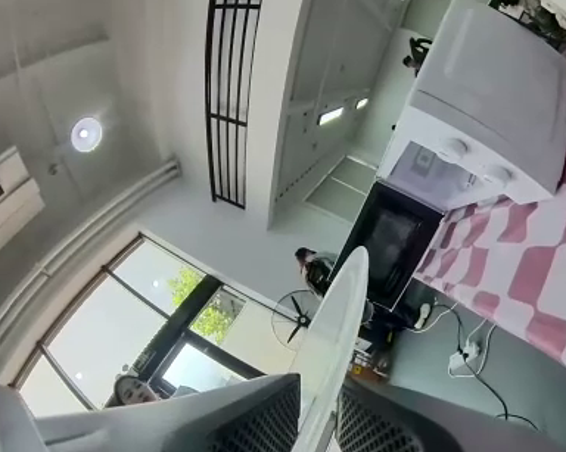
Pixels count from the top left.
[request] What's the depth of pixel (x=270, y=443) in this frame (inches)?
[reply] about 3 in
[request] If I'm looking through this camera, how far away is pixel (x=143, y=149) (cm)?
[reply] about 366 cm
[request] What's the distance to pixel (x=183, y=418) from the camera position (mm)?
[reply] about 55 mm
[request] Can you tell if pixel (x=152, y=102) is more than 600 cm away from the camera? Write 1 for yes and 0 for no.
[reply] 0
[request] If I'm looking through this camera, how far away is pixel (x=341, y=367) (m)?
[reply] about 0.09 m
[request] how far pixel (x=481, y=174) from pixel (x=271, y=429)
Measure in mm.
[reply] about 389 mm
